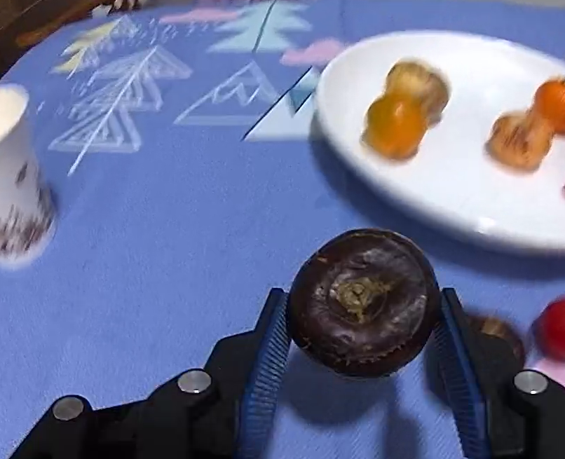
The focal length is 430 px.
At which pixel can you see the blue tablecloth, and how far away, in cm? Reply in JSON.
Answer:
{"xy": [156, 293], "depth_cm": 21.4}

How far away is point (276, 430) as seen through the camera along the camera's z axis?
0.164 meters

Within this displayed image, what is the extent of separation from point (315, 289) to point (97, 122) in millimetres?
287

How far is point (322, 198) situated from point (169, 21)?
1.139ft

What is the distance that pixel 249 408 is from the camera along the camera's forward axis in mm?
77

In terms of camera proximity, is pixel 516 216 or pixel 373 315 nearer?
pixel 373 315

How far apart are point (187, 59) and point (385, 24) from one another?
0.216 meters

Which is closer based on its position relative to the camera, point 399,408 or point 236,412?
point 236,412

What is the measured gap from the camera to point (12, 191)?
0.198m

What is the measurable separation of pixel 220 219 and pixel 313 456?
5.50 inches

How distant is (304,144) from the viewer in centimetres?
29.0

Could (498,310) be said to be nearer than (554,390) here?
No

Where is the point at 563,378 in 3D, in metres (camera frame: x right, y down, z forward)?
(0.128, 0.074, 0.163)

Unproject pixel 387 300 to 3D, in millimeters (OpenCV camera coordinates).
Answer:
(27, 19, 108)

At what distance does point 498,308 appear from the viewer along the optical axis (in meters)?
0.194

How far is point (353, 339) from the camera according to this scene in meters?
0.104

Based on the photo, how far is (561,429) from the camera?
0.186 ft

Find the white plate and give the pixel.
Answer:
[479, 216]

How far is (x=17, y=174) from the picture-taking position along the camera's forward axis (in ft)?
0.643

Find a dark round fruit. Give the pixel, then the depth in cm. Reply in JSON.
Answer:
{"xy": [363, 301], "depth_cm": 10.9}
